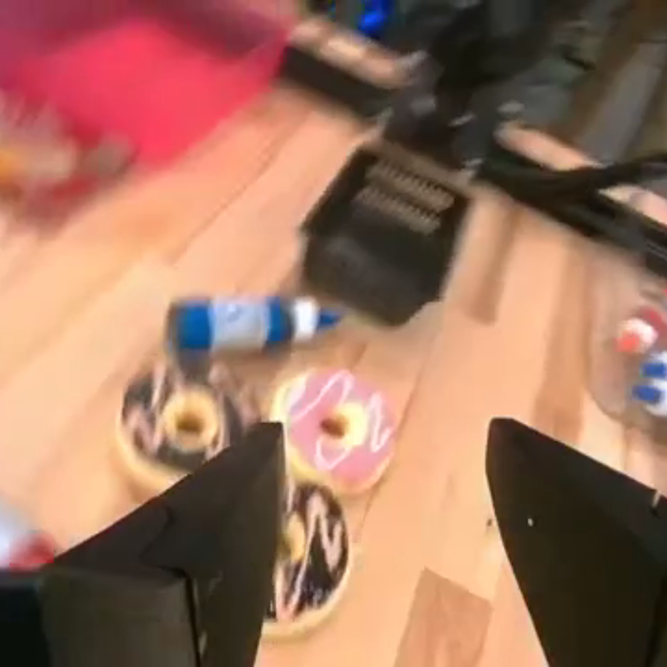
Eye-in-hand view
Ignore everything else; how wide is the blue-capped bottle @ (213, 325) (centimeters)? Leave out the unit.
3.3
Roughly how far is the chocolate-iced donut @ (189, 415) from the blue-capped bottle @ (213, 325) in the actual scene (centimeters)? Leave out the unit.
6.6
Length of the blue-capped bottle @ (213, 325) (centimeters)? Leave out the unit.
11.8
